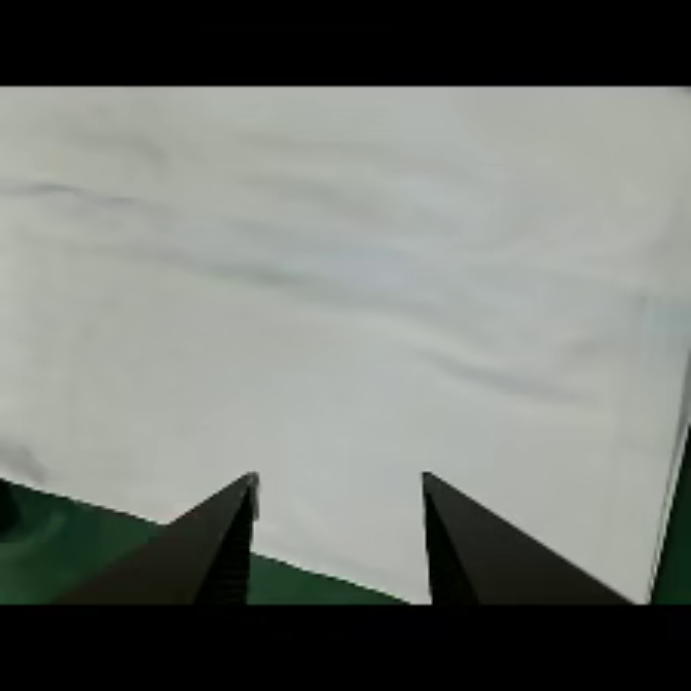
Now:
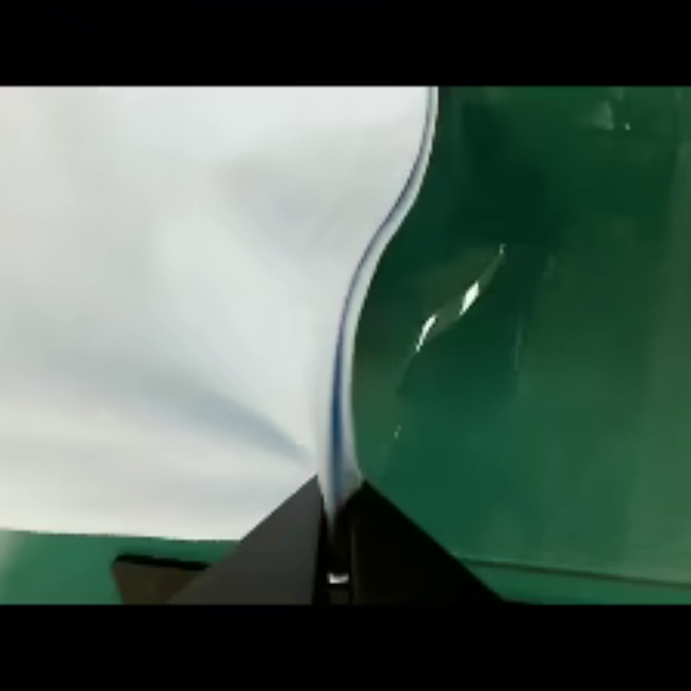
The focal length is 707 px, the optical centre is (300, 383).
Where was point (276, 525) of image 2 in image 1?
on the gripper
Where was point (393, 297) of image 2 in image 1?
out of view
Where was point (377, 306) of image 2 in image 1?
out of view
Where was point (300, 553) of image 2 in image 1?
on the gripper
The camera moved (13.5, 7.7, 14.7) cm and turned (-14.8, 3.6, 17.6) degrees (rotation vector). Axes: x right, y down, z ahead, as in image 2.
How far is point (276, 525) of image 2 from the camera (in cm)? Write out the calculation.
Match in image 1: it moves with the camera, so can't triangulate
Estimated depth ≈ 13.4 cm
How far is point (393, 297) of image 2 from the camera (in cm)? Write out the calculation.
Match in image 1: out of view, so can't triangulate
Estimated depth ≈ 20.9 cm
